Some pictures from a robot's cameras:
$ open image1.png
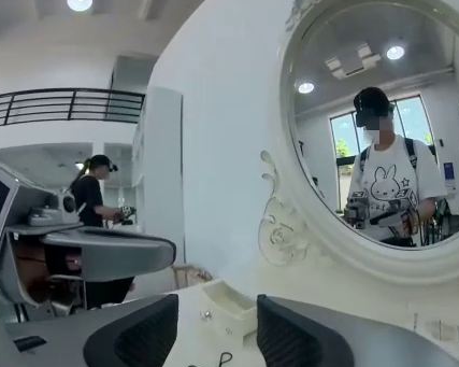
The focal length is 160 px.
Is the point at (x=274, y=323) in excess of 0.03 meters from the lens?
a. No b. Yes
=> b
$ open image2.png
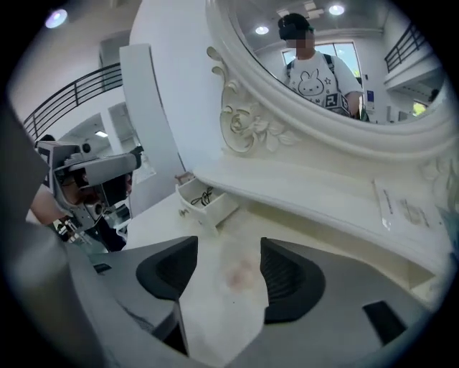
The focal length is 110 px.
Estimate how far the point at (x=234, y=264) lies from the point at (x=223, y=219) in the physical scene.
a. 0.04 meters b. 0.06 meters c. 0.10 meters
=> c
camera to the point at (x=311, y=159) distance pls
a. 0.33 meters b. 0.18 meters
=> b
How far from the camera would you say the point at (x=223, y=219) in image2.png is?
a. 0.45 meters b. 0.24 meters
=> b
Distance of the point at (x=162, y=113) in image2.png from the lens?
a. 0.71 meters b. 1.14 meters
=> a
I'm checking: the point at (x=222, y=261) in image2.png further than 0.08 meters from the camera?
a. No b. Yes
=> b
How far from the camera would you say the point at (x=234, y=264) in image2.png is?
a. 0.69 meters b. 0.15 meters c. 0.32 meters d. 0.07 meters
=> b
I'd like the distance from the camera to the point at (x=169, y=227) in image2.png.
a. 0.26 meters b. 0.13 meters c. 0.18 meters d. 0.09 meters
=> a
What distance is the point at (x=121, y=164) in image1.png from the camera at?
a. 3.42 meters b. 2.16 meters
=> a
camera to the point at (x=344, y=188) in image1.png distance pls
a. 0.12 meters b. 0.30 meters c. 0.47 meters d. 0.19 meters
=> b
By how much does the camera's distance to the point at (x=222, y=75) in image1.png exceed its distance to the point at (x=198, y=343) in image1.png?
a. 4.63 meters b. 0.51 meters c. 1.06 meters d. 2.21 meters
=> b
